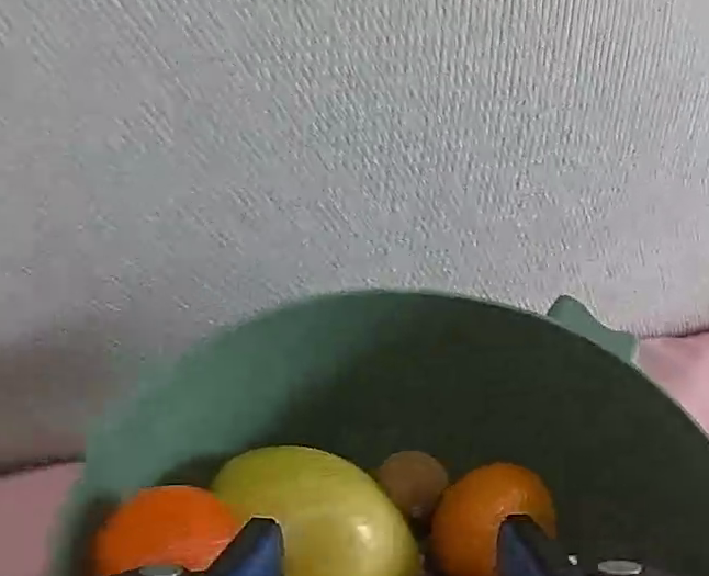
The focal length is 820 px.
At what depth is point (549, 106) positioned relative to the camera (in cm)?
28.4

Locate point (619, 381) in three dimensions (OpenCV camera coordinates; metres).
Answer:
(0.082, 0.028, 0.243)

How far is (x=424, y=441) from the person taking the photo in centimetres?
27.9

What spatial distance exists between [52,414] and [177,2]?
0.148 metres

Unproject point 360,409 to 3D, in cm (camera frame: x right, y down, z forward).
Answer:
(0.2, 4.0, 26.6)

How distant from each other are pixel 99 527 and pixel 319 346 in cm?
8.9

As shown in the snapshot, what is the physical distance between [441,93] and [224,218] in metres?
0.082

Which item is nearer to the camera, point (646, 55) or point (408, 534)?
point (408, 534)

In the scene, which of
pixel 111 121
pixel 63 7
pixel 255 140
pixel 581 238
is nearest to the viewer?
pixel 63 7

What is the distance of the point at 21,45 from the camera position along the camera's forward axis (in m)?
0.208

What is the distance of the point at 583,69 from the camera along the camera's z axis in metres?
0.281

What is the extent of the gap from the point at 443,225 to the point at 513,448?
0.083m

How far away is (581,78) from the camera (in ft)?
0.926

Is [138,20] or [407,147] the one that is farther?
[407,147]

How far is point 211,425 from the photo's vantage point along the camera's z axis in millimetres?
234

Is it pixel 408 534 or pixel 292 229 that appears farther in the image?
pixel 292 229

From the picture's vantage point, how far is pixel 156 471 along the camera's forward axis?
0.725ft

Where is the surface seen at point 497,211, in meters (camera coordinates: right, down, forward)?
(0.053, -0.029, 0.300)

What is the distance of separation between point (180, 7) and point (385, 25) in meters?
0.064

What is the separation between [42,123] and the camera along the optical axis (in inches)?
8.68

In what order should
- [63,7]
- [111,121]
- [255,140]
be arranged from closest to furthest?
[63,7] → [111,121] → [255,140]

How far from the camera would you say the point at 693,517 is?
22.6 centimetres
